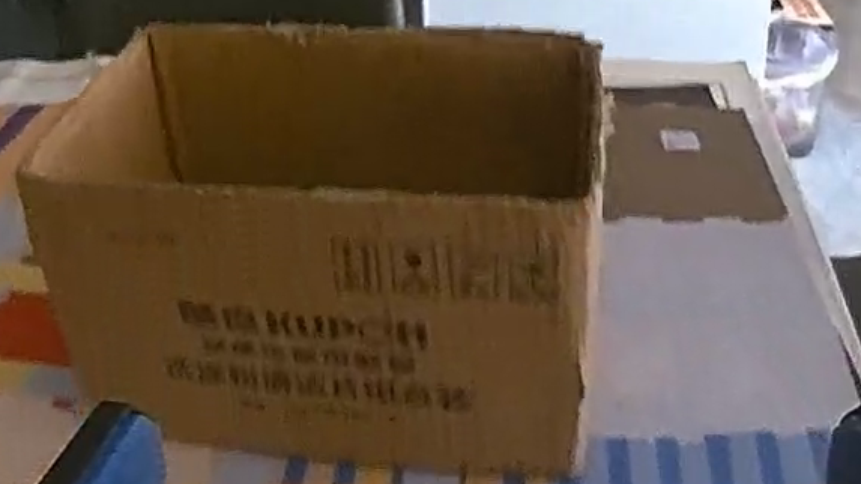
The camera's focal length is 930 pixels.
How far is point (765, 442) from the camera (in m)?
0.405
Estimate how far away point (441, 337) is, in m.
0.347
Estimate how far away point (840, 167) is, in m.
2.069
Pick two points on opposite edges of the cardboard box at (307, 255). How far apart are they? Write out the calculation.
Physical size: about 20.3 cm
Edge pixels: (300, 453), (317, 29)
Size in the image = sqrt((317 - 300)^2 + (453 - 29)^2) = 424 px
